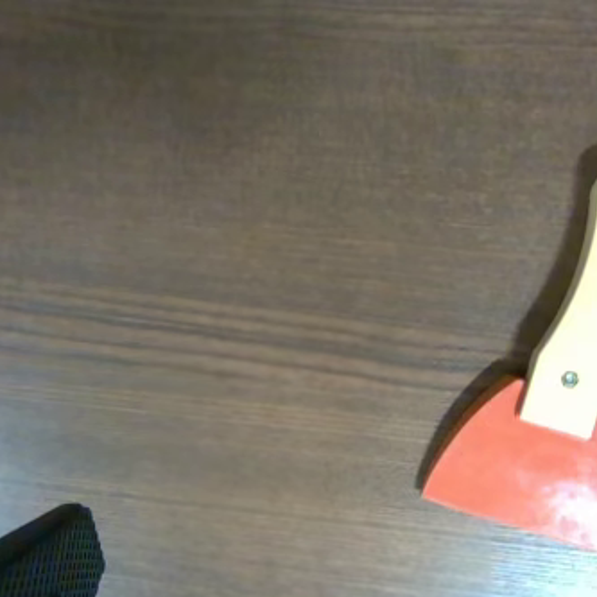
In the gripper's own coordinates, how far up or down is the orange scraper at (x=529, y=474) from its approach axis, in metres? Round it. 0.11 metres down
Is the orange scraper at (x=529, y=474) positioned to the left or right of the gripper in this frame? right
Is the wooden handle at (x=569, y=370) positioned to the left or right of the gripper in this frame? right
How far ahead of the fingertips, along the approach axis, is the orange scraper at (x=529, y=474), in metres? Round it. roughly 0.15 metres
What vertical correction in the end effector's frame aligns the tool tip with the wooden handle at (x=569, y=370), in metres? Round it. 0.06 metres down
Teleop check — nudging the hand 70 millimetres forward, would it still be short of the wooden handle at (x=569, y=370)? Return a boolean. true
